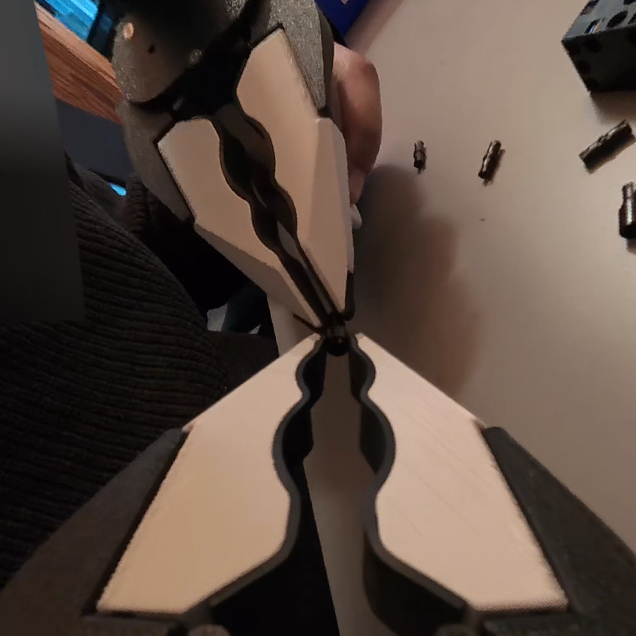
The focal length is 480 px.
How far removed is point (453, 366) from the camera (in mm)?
168

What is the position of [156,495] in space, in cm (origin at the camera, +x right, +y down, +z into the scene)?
(-2.7, 3.1, 7.9)

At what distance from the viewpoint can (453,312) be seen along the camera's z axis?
0.598 ft

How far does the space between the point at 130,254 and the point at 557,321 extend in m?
0.228

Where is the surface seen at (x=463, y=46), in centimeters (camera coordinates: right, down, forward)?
(8.2, -14.6, 28.3)

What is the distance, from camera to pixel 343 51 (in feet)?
0.695

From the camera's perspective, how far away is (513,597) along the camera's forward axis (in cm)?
5.9

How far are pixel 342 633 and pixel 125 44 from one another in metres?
0.240

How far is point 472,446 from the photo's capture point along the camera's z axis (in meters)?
0.087

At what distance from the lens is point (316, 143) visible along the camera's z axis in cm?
16.5

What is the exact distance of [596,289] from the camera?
141mm

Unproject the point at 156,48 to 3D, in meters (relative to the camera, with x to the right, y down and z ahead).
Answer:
(-0.061, -0.101, 0.205)

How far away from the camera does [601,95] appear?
0.597 feet

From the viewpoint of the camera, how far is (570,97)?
7.67 inches
